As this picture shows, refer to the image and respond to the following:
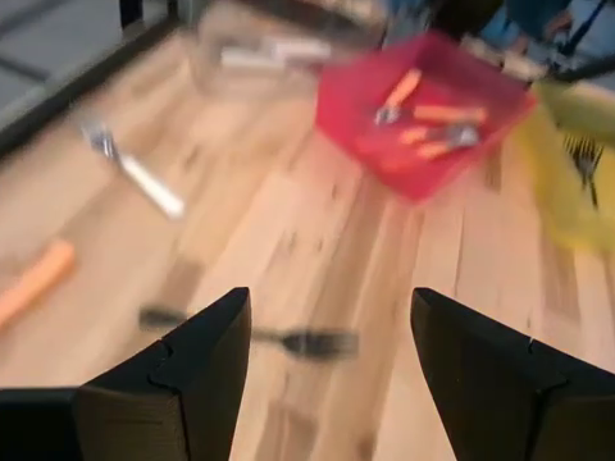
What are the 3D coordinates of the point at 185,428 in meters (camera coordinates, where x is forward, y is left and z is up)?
(0.059, 0.018, -0.029)

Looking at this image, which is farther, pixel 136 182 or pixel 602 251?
pixel 602 251

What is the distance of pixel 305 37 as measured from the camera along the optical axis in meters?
0.629

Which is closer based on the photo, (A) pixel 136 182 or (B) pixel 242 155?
(A) pixel 136 182

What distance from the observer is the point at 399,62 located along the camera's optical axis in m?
0.593

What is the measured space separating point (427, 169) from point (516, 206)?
5.93 inches

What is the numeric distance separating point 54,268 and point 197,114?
0.796 ft

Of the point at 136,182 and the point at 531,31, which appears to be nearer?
the point at 136,182

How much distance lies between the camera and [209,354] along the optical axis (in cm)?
6.9

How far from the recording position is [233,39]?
57.2cm

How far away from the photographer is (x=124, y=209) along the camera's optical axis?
0.379 meters

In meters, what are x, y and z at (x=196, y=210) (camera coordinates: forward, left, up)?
(0.397, 0.107, 0.019)

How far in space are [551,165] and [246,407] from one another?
0.445 meters

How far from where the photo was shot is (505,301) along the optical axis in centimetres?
41.3

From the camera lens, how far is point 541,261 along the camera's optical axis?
0.459 metres

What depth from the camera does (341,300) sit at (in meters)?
0.372

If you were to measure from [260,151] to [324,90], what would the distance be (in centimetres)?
10.3
